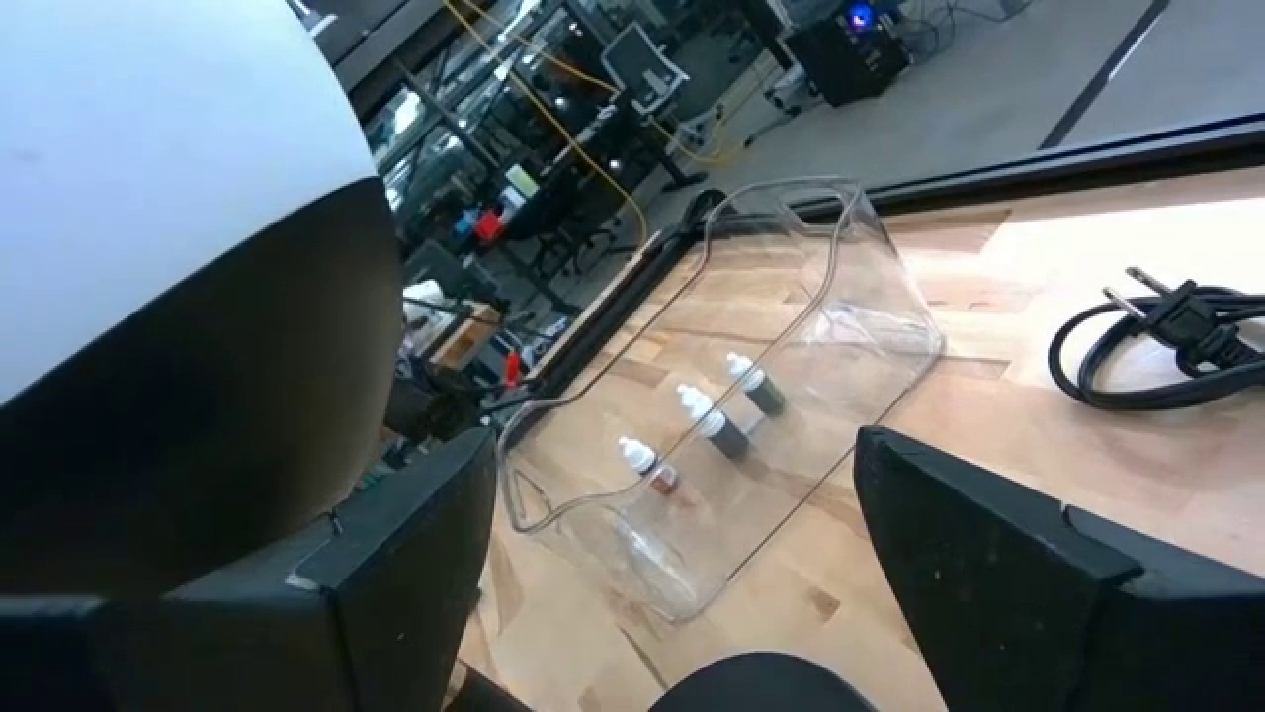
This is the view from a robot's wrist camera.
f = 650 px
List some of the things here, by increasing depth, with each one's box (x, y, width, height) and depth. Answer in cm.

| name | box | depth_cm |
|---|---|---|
| black power cord | [1048, 267, 217, 144] | 23.9 |
| small dropper bottle | [727, 352, 60, 63] | 42.0 |
| small dropper bottle | [678, 384, 71, 77] | 43.1 |
| small dropper bottle | [619, 437, 61, 59] | 44.4 |
| clear plastic bin | [498, 178, 445, 441] | 49.9 |
| black computer tower | [785, 12, 124, 95] | 323.4 |
| office chair | [496, 168, 77, 115] | 434.8 |
| office chair | [601, 22, 113, 170] | 439.7 |
| office chair | [542, 210, 75, 67] | 446.3 |

